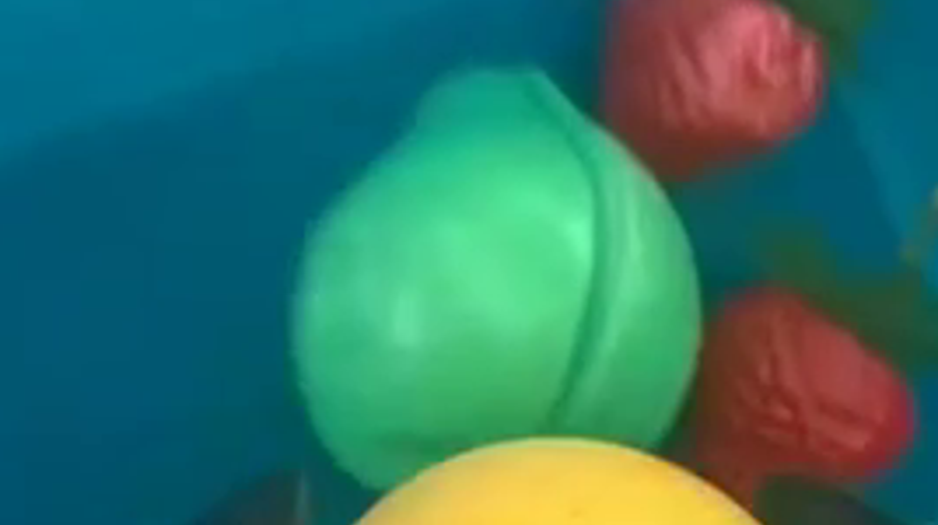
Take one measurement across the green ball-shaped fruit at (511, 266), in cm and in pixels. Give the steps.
True span ~ 4.7 cm
Edges: (292, 300), (687, 239)
Span in pixels = sqrt((687 - 292)**2 + (300 - 239)**2) = 400 px
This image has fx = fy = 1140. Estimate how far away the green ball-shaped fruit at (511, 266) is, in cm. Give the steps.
Distance from the camera = focal length * true span / span in pixels = 1140 * 4.7 / 400 = 13.4 cm
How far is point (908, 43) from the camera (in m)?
0.159
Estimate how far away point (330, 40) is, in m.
0.173
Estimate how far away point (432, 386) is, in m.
0.128
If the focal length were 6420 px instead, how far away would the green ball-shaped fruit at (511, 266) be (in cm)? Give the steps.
Distance from the camera = focal length * true span / span in pixels = 6420 * 4.7 / 400 = 75.4 cm
